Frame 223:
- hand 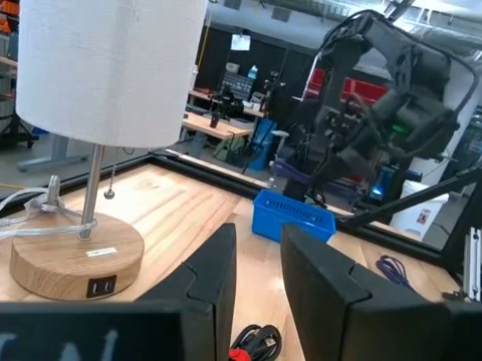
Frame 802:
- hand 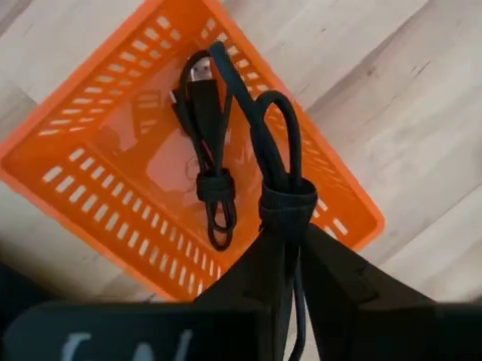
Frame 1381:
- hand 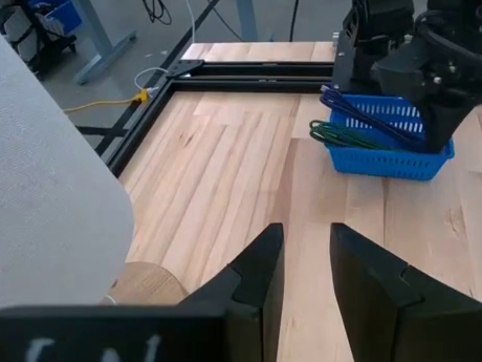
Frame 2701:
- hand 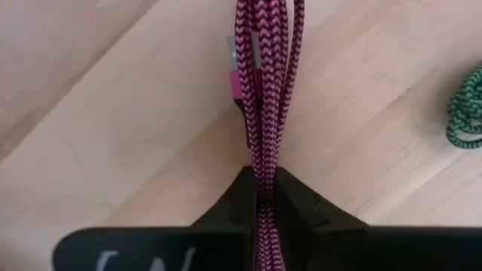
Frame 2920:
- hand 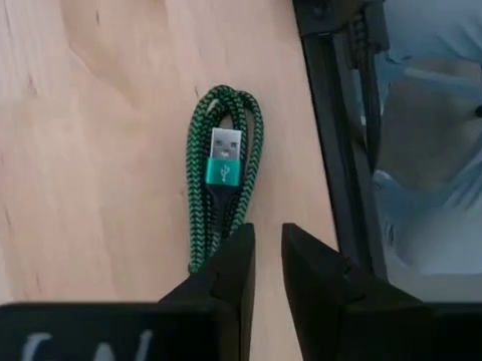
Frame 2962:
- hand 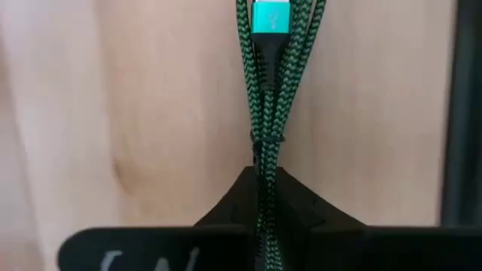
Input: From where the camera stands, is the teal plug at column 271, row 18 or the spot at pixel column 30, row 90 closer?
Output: teal plug at column 271, row 18
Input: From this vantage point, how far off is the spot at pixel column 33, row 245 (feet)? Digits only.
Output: 0.4
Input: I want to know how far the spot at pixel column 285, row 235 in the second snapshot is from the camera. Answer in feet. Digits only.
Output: 0.3
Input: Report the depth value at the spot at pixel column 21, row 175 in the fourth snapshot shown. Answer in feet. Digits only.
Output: 0.3
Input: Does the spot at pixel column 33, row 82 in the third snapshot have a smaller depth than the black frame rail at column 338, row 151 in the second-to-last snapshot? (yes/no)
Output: No.
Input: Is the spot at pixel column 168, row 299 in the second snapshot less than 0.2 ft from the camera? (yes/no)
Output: No.
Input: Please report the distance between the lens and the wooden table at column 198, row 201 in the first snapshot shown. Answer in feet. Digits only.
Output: 2.2
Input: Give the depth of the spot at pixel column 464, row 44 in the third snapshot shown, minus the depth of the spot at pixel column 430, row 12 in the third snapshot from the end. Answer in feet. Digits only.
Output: 0.6
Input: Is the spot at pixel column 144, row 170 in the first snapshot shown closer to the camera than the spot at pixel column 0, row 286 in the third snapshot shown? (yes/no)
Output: No.
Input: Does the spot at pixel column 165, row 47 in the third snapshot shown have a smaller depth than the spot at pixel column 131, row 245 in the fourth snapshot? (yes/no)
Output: No.
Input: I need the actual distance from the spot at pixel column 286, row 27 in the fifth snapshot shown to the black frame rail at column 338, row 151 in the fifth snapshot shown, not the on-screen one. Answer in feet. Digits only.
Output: 0.2
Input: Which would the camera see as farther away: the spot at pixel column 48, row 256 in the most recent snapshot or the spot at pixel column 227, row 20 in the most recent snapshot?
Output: spot at pixel column 48, row 256 in the most recent snapshot
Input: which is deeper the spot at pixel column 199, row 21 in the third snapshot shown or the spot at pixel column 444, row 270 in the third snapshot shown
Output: spot at pixel column 199, row 21 in the third snapshot shown
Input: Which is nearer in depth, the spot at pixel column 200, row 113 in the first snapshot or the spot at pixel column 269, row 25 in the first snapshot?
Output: spot at pixel column 200, row 113 in the first snapshot
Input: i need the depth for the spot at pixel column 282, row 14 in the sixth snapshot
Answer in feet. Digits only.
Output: 0.3
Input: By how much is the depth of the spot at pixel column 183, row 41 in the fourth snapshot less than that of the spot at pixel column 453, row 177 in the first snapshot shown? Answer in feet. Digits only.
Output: 2.0
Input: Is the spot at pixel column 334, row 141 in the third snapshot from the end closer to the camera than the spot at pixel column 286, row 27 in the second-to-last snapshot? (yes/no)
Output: Yes.
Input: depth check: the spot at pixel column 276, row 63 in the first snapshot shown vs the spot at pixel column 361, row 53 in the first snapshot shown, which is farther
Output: spot at pixel column 276, row 63 in the first snapshot shown
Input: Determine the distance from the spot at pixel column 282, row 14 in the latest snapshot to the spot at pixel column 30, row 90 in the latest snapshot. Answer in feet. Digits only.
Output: 0.4
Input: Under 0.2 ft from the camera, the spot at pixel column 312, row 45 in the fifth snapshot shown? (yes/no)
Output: No.
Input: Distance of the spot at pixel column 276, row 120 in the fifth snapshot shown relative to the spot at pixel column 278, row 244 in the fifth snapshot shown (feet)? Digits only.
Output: 0.2
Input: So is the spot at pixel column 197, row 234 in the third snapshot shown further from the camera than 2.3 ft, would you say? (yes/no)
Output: No.
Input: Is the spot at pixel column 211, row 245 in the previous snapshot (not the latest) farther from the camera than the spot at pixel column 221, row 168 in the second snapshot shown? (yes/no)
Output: No.
